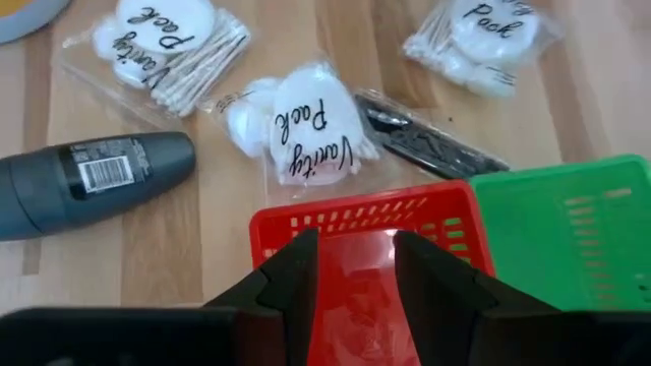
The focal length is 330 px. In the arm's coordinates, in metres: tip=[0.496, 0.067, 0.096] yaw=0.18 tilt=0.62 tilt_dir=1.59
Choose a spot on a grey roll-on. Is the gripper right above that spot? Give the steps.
Grey roll-on: at (73, 183)
Spot straight below the gripper: (324, 253)
Gap right in the image ≈ -0.135 m
Gap up in the image ≈ 0.032 m
Image right, in the arm's axes = (cos(yaw), sin(yaw)) = (cos(0.18), sin(0.18)) = (0.984, 0.179)
Image up, in the arm's axes = (-sin(yaw), cos(yaw)) = (-0.179, 0.984)
Move = gap right · image right + gap up · image up = -0.135 · (0.984, 0.179) + 0.032 · (-0.179, 0.984) = (-0.139, 0.007) m
Goal = tip + move = (0.496, 0.067) + (-0.139, 0.007) = (0.357, 0.074) m
Distance to move = √((-0.139)² + 0.007²) = 0.139 m
Lined up (within 0.02 m)? 0.139 ≥ 0.02, so no
